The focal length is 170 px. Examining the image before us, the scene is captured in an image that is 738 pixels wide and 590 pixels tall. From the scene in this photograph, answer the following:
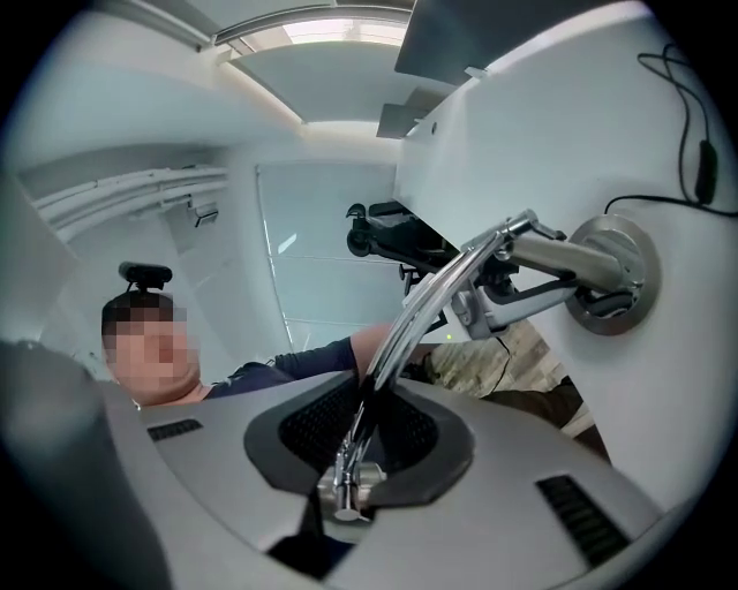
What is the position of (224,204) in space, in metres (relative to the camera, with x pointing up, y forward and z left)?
(1.133, 1.801, 1.893)

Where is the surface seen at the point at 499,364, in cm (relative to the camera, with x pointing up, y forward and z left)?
(-57.3, 106.9, -101.3)

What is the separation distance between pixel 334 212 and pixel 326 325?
1.840m

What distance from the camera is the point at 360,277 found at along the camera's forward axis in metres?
2.387

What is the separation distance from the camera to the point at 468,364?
1445 mm

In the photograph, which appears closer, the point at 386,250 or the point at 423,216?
the point at 423,216

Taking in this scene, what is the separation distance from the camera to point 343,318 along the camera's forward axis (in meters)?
2.821

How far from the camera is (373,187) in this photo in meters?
1.776

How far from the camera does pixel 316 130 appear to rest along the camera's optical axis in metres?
1.417

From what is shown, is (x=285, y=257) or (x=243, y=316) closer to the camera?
(x=285, y=257)

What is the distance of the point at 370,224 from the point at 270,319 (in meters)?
2.490

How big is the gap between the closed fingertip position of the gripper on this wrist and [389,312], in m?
2.668

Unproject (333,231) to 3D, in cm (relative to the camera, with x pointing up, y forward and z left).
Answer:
(71.8, 205.9, 40.0)

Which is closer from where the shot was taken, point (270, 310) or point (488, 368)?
point (488, 368)

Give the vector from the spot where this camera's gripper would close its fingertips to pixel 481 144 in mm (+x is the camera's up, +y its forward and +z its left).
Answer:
(479, 259, -345)

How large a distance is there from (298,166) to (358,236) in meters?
1.337

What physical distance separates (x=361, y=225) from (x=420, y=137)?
2.969 ft

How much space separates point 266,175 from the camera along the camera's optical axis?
166.2cm

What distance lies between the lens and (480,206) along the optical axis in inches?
16.51

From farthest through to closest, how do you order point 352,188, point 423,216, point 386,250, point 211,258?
point 211,258
point 352,188
point 386,250
point 423,216

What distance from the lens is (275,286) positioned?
8.226 feet

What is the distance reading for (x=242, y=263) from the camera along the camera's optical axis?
2275mm

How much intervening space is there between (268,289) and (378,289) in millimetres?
1726

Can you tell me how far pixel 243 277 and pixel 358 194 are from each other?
6.922 feet

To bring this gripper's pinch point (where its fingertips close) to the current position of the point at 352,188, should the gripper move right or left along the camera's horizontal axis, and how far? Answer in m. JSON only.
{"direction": "left", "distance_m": 0.150}

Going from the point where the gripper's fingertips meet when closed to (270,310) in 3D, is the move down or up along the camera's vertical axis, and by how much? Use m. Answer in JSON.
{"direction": "down", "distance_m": 0.313}

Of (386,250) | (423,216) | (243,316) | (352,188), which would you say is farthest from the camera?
(243,316)
